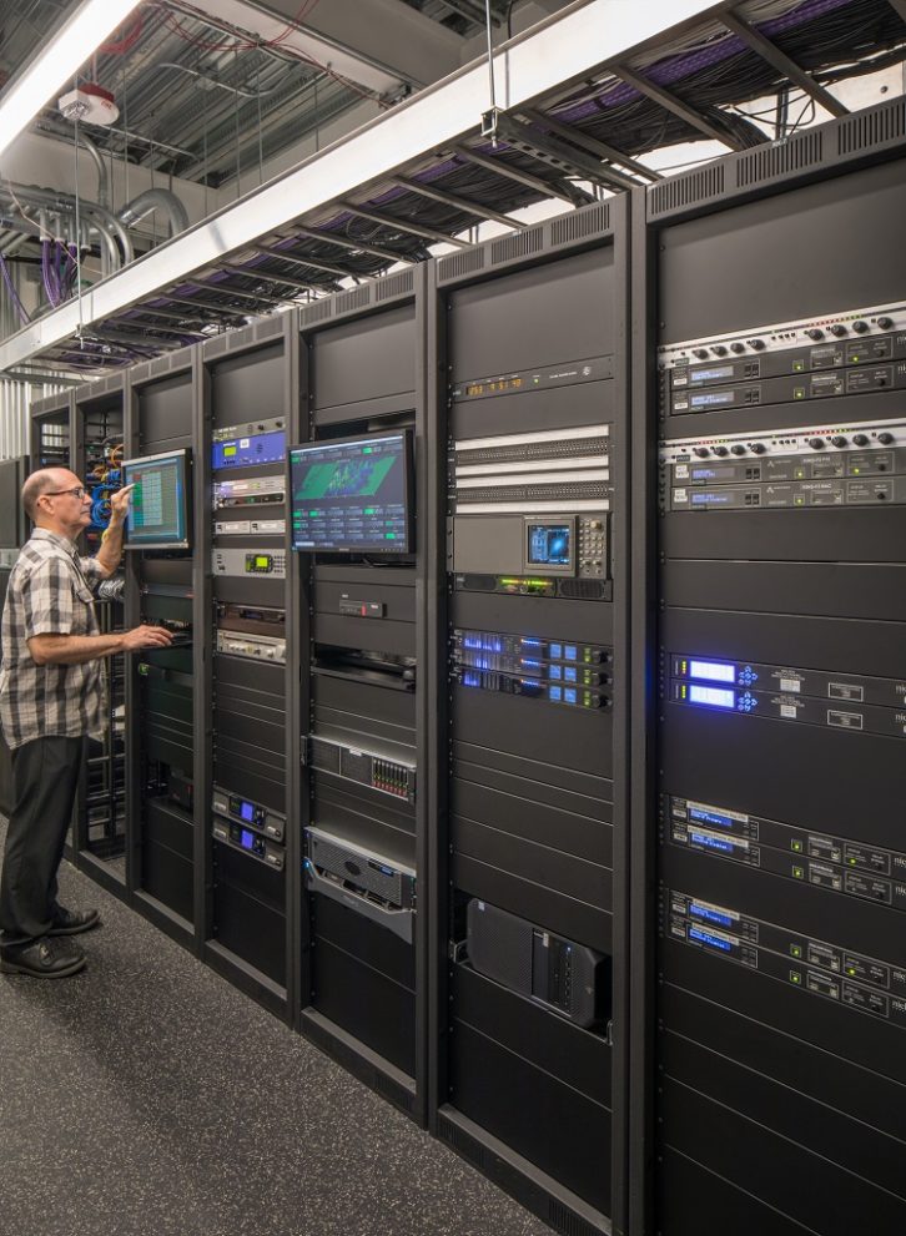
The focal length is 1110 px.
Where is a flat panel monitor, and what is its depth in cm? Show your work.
Position in the image: (353, 494)
Edges: (292, 526), (411, 464)
Size in the image = √((411 − 292)² + (526 − 464)²) = 134 px
Real size ≈ 37.0 cm
Distance from the camera = focal length × real size ÷ size in the image = 1110 × 37.0 ÷ 134 = 306.5 cm
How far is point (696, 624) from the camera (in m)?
2.429
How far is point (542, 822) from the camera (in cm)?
271.1
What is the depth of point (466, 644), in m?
2.873
